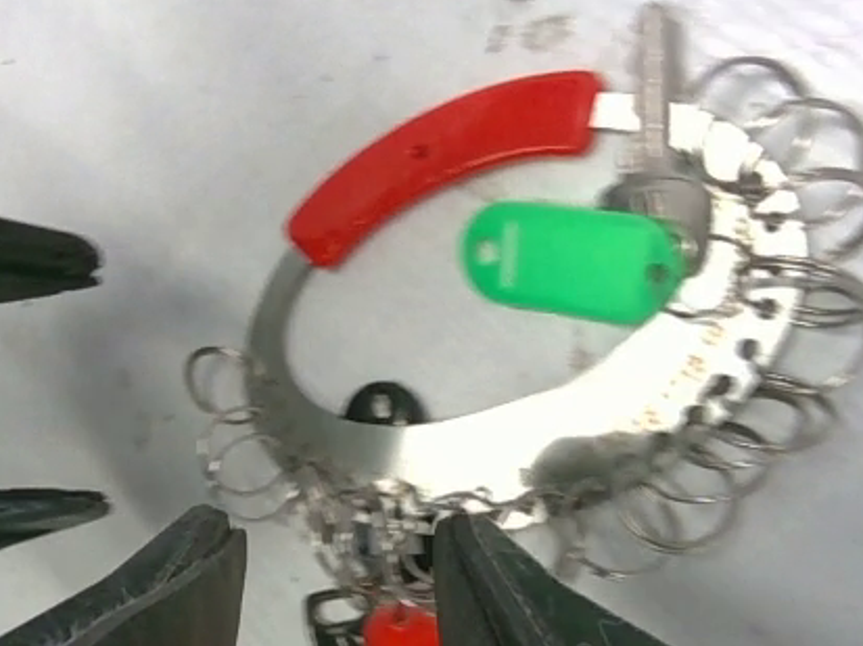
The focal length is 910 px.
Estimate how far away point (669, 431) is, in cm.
18.5
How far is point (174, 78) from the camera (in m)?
0.248
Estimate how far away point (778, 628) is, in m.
0.177
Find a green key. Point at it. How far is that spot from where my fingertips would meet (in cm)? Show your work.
Where the fingertips would meet: at (334, 526), depth ≈ 14.9 cm
Green key: at (565, 260), depth ≈ 18.8 cm
Ahead = object depth - fingertip depth = 18.8 - 14.9 = 3.9 cm
Right of the fingertips ≈ 4.7 cm
Down from the fingertips ≈ -5.0 cm
Distance = √(ahead² + right² + down²) = √(3.9² + 4.7² + (-5.0)²) = 7.9 cm
